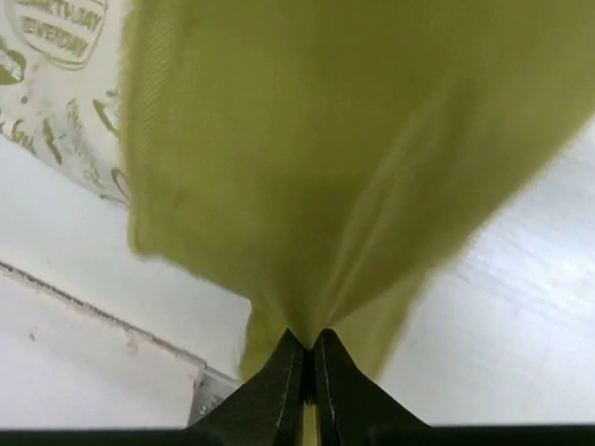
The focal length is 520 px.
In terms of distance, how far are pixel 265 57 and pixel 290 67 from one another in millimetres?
12

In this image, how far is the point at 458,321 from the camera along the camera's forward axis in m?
0.241

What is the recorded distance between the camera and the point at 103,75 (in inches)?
10.21

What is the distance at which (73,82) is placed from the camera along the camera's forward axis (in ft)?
0.878

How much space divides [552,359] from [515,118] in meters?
0.113

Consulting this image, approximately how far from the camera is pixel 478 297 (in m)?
0.233

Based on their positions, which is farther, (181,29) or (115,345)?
(115,345)

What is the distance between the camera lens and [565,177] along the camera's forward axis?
204 mm

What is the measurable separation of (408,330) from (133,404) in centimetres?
19.8

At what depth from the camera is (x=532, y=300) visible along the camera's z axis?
22.5 centimetres

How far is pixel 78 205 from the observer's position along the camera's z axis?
0.300 m

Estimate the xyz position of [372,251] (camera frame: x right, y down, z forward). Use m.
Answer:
(0.034, 0.013, 0.232)

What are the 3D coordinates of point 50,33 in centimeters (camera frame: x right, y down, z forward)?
(-12.0, -9.2, 26.4)

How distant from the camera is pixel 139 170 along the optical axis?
10.48 inches

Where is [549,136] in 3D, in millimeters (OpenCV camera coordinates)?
(98, -34, 201)

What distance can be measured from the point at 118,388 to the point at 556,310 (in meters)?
0.272

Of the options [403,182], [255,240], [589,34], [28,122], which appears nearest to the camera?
[589,34]

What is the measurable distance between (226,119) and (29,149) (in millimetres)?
131

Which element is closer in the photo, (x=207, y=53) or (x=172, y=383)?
(x=207, y=53)

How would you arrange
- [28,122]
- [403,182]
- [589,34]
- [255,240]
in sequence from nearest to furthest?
[589,34] < [403,182] < [255,240] < [28,122]

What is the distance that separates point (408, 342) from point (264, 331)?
0.078m

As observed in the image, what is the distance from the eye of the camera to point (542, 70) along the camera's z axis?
0.192m

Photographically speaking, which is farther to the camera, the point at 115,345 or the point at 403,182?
the point at 115,345
